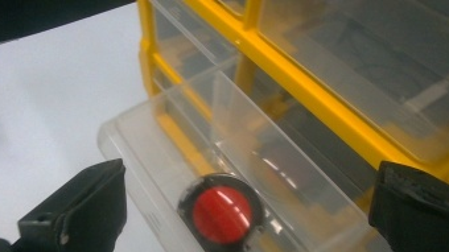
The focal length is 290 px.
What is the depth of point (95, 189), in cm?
7.3
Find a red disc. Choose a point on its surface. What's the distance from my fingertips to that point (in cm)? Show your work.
Where the fingertips would meet: at (241, 174), depth: about 11.2 cm
Red disc: at (222, 214), depth: about 19.8 cm
Ahead = object depth - fingertip depth = 19.8 - 11.2 = 8.6 cm
Right of the fingertips: about -0.6 cm
Down from the fingertips: about 3.2 cm
Distance = sqrt(ahead^2 + right^2 + down^2) = sqrt(8.6^2 + (-0.6)^2 + 3.2^2) = 9.2 cm
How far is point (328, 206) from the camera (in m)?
0.148
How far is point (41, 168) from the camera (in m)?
0.347
